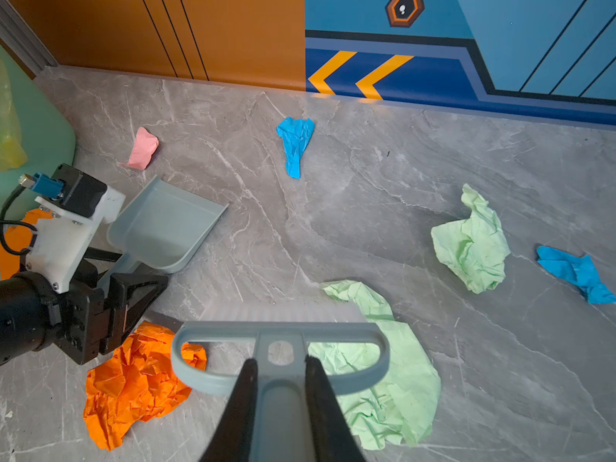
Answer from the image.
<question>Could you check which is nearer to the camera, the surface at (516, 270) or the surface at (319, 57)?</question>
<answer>surface at (516, 270)</answer>
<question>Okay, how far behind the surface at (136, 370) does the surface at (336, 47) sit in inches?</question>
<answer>6.1</answer>
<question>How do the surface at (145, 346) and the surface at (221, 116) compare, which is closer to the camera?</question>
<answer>surface at (145, 346)</answer>
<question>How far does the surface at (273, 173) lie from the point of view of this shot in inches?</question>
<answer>14.6</answer>
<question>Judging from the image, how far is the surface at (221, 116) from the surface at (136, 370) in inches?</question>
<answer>14.3</answer>
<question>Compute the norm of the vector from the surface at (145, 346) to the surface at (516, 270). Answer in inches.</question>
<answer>16.0</answer>
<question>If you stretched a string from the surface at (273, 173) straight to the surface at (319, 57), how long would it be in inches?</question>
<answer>8.1</answer>
